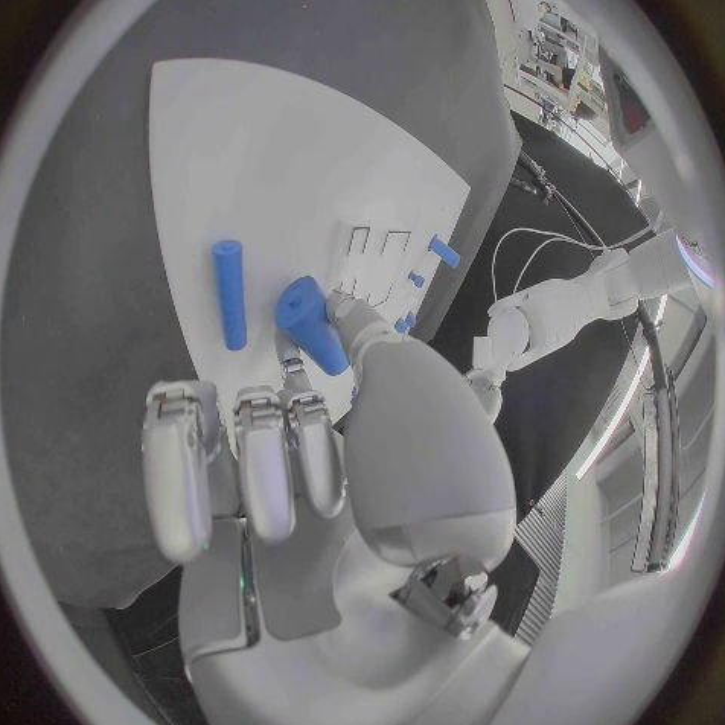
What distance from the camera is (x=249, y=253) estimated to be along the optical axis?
94 mm

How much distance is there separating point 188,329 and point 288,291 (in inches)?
2.55

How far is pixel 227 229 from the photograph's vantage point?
78 millimetres

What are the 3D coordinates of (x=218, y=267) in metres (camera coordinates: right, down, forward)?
(-0.065, -0.035, 0.076)

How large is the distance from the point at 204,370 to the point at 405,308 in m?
0.29

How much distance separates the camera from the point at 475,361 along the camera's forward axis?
1.052 feet

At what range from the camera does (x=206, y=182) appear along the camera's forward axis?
0.191 ft

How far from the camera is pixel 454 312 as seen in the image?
843mm

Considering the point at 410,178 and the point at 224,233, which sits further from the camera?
the point at 410,178

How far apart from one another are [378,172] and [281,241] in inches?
3.35

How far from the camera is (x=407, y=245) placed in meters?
0.22

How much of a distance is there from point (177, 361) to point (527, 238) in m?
0.98

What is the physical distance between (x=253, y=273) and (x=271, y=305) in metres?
0.03

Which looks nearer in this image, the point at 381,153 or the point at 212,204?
the point at 212,204

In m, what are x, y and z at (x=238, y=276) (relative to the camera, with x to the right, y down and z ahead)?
(-0.059, -0.033, 0.084)

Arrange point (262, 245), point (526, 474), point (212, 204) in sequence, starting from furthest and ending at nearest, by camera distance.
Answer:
point (526, 474)
point (262, 245)
point (212, 204)

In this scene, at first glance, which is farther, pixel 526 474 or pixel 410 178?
pixel 526 474

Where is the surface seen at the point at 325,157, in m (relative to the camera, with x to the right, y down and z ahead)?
(-0.021, -0.094, 0.094)

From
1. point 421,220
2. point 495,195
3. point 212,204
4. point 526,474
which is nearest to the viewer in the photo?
point 212,204

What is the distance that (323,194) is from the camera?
0.354 feet

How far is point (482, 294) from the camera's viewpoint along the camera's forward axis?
2.457ft

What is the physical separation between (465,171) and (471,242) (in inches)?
11.43

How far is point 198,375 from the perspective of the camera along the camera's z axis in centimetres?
10.5
